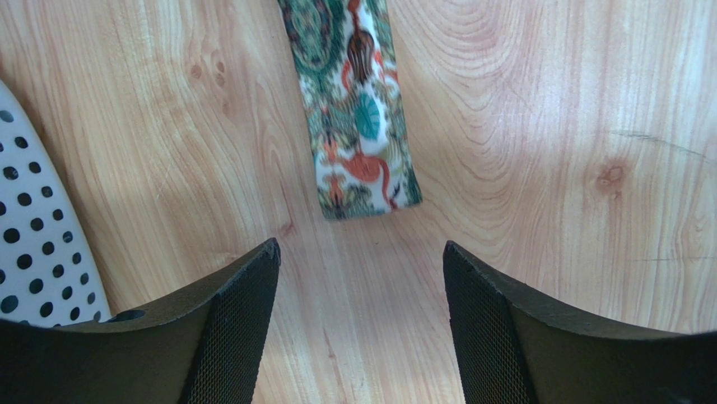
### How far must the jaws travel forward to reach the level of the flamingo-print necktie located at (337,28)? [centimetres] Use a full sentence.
To be level with the flamingo-print necktie located at (337,28), the gripper must still advance 4.8cm.

